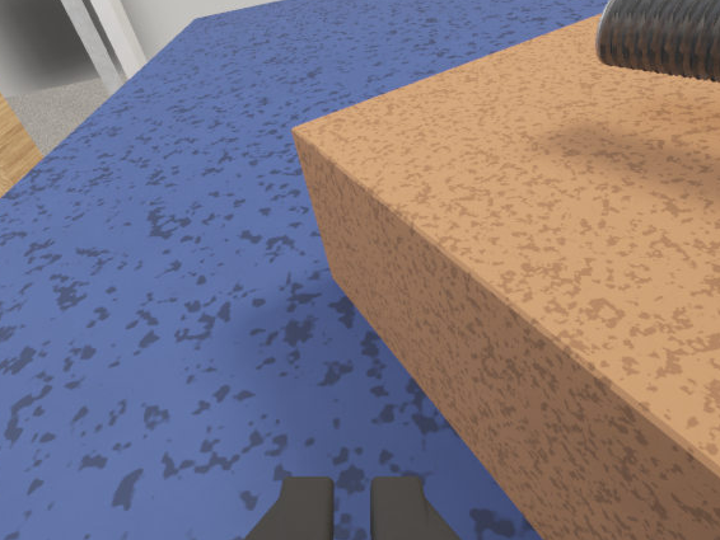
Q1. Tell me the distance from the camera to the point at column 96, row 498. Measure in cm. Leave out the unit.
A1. 15.3

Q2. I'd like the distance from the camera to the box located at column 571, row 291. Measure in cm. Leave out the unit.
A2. 8.6

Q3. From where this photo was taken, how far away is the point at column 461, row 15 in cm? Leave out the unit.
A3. 54.7

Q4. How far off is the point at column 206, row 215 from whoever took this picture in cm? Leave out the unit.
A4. 28.8

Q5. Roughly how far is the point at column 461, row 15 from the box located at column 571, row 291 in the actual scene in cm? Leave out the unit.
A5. 55.7

